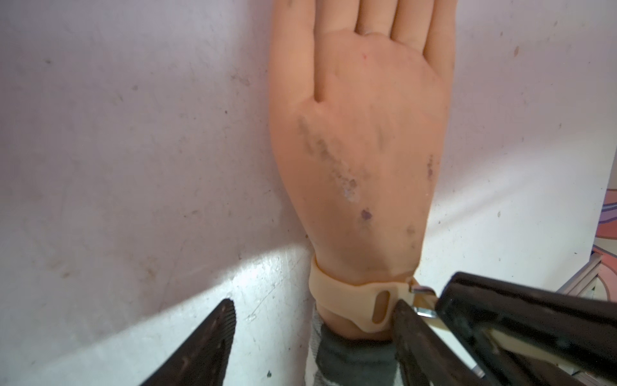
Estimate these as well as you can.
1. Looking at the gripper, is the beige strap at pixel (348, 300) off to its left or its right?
right
